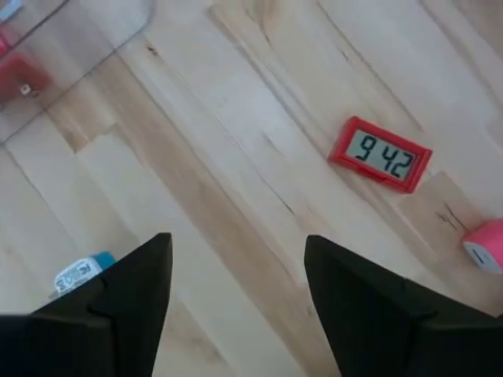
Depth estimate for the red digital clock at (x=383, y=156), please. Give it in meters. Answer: 0.252 meters
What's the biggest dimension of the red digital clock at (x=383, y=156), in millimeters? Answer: 64 millimeters
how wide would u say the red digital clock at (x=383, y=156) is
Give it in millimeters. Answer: 37 millimeters
